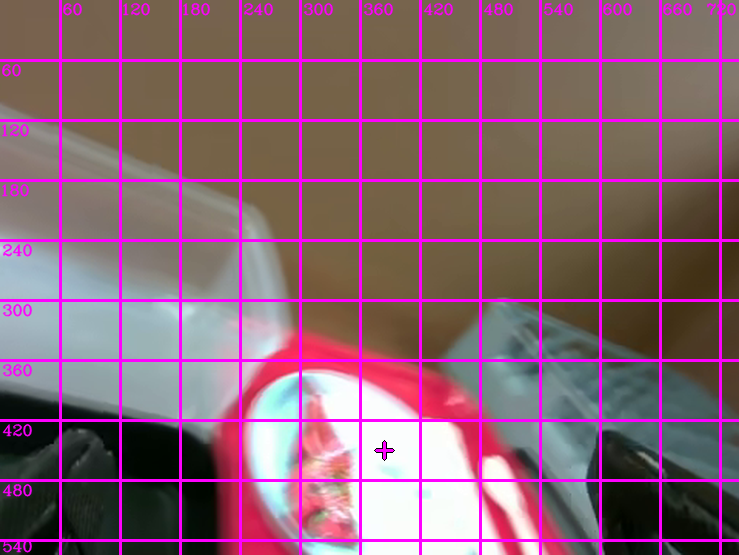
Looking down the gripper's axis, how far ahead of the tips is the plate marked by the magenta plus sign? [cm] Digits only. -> 23.6
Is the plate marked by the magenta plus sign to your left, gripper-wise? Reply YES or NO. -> NO
